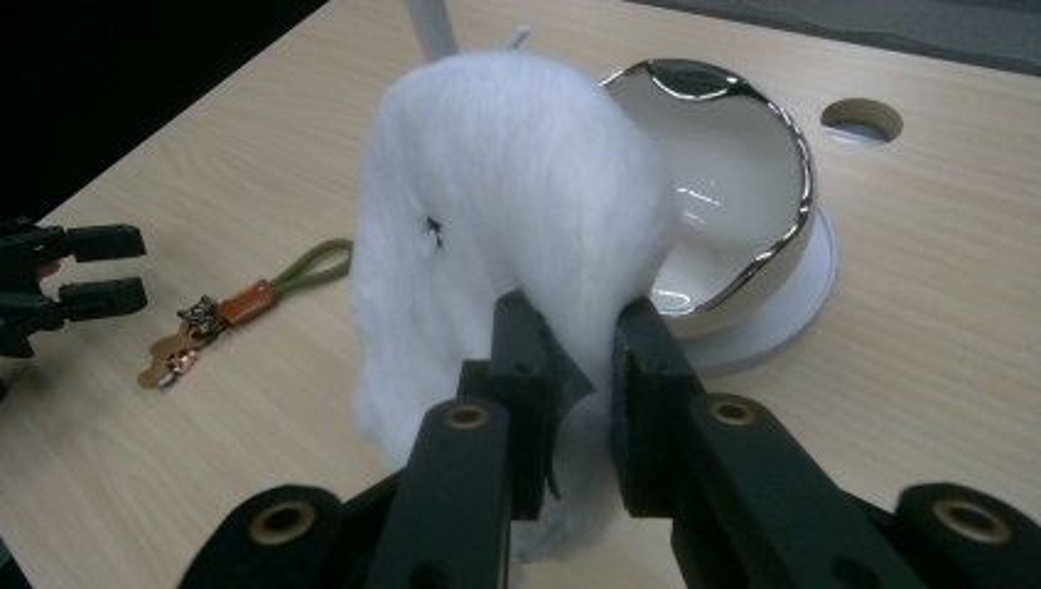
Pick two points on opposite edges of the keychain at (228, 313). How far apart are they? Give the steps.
True size ≈ 14.9 cm
Endpoints: (152, 362), (345, 240)
Apparent size = √((345 − 152)² + (362 − 240)²) = 228 px
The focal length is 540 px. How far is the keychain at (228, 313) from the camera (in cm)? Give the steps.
Depth = focal length × true size / apparent size = 540 × 14.9 / 228 = 35.3 cm
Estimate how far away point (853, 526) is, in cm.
5.2
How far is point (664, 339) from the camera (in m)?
0.085
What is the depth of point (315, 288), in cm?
36.7
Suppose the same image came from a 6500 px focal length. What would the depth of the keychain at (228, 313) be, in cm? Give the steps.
Depth = focal length × true size / apparent size = 6500 × 14.9 / 228 = 424.8 cm
